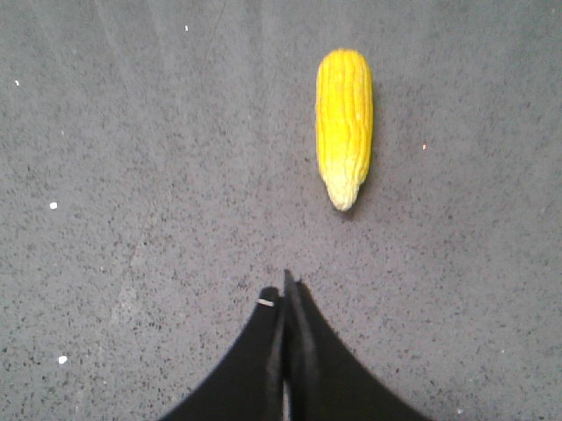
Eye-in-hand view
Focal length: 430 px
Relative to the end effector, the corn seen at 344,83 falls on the right.
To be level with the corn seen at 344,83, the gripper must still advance 294mm.
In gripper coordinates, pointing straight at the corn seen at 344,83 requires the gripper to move up.
